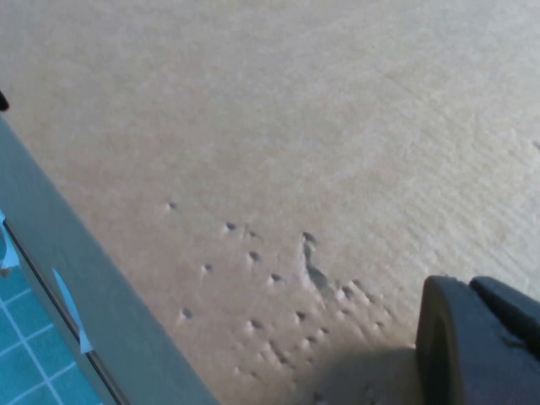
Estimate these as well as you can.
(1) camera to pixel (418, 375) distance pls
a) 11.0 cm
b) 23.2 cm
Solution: a
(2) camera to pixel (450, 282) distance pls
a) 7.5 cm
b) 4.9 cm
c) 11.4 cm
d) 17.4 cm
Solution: c
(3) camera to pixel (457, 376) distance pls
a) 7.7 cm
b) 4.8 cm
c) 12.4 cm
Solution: a
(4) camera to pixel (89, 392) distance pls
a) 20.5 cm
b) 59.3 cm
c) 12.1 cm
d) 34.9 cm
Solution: d
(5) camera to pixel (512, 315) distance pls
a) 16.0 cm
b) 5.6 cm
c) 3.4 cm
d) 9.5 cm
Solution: d
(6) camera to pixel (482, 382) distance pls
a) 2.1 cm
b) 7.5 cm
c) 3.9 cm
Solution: b
